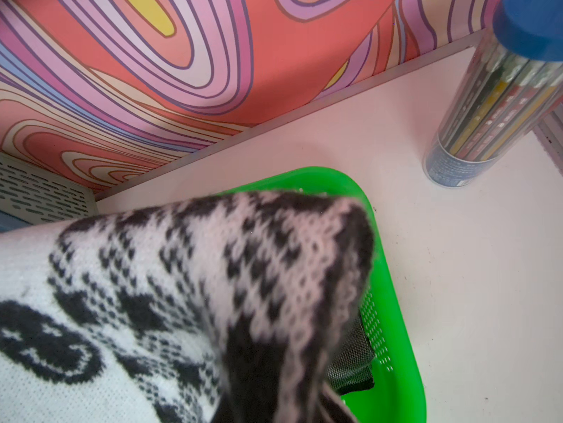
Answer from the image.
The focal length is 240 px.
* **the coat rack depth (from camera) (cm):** no coat rack in this image
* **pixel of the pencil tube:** [487, 121]
